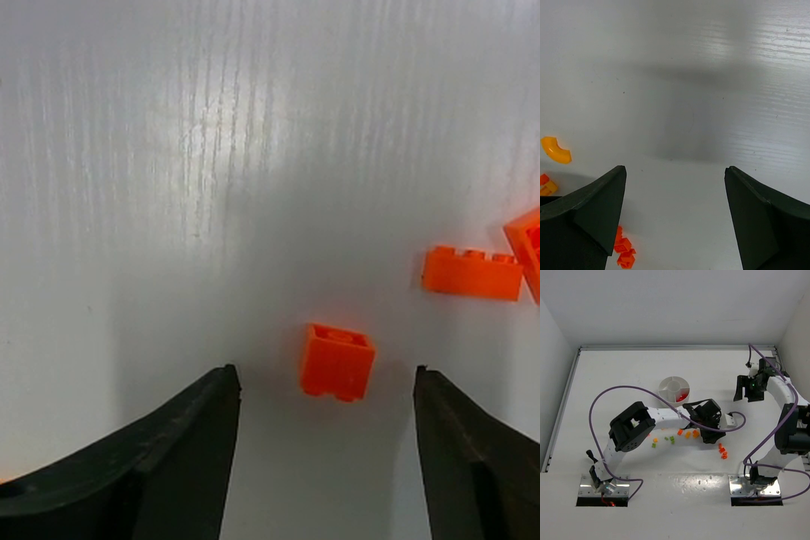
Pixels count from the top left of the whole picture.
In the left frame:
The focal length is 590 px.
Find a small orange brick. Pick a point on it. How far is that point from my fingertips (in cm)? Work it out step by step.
Where the fingertips would meet: pixel (323, 384), depth ≈ 14.9 cm
Small orange brick: pixel (338, 362), depth ≈ 14.3 cm
Ahead = object depth − fingertip depth = 14.3 − 14.9 = -0.6 cm
Right of the fingertips ≈ 0.4 cm
Down from the fingertips ≈ -0.6 cm
Total distance = √(ahead² + right² + down²) = √((-0.6)² + 0.4² + (-0.6)²) = 0.9 cm
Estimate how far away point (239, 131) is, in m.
0.141
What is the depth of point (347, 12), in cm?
13.9
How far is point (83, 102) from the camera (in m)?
0.136
